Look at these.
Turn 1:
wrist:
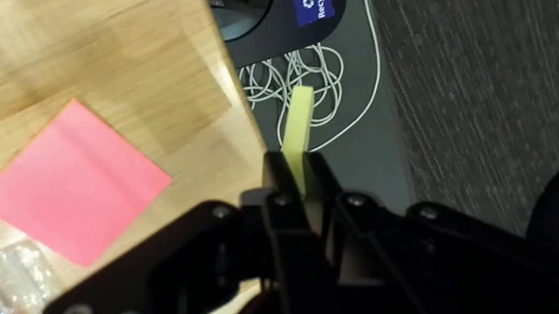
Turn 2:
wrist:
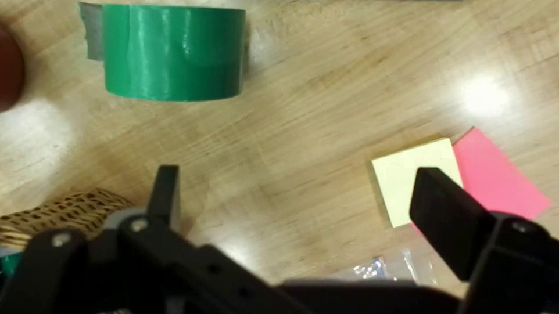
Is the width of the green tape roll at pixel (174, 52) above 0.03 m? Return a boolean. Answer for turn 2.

True

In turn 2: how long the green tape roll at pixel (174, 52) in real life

0.099 m

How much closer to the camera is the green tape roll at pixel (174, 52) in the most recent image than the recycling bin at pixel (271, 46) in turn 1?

0.547 m

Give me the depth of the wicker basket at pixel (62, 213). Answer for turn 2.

0.267 m

